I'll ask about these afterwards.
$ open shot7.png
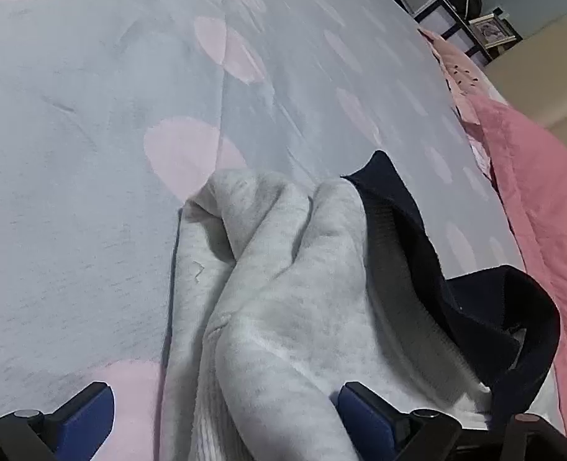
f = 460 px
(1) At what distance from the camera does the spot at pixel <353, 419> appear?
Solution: From the viewpoint of this photo, the spot at pixel <353, 419> is 12.4 cm away.
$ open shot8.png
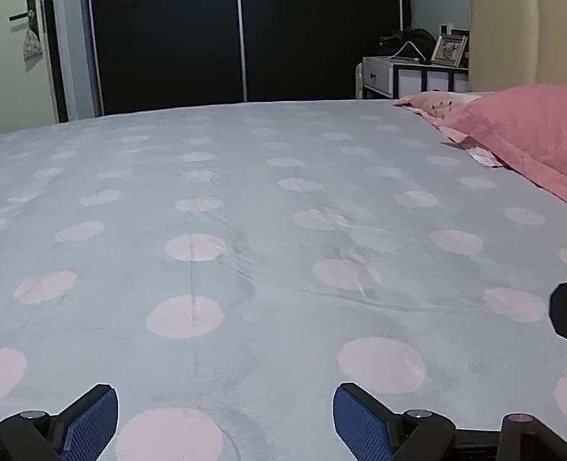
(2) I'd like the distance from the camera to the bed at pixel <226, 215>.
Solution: The distance between the lens and the bed at pixel <226, 215> is 63.4 cm.
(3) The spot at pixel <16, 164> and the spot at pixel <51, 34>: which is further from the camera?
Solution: Of the spot at pixel <16, 164> and the spot at pixel <51, 34>, the one with the larger depth is the spot at pixel <51, 34>.
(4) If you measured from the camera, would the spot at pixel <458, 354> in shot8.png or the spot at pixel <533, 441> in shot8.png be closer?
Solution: Comparing how far the spot at pixel <458, 354> in shot8.png and the spot at pixel <533, 441> in shot8.png are from the camera, the nearer is the spot at pixel <533, 441> in shot8.png.
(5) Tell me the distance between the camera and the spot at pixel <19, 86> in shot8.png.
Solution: Relative to the camera, the spot at pixel <19, 86> in shot8.png sits at a depth of 208.2 cm.
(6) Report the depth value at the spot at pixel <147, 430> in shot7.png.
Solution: The range from the camera to the spot at pixel <147, 430> in shot7.png is 14.2 cm.
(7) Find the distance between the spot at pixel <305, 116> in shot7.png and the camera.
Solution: The estimated depth of the spot at pixel <305, 116> in shot7.png from the camera is 36.5 cm.
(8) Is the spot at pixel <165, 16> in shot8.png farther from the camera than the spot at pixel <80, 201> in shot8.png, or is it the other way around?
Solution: Of the spot at pixel <165, 16> in shot8.png and the spot at pixel <80, 201> in shot8.png, the one with the larger depth is the spot at pixel <165, 16> in shot8.png.
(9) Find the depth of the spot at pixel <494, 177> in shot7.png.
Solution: The depth of the spot at pixel <494, 177> in shot7.png is 85.5 cm.
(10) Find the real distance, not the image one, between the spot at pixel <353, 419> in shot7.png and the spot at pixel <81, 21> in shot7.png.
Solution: Between the spot at pixel <353, 419> in shot7.png and the spot at pixel <81, 21> in shot7.png, the distance is 24.5 cm.
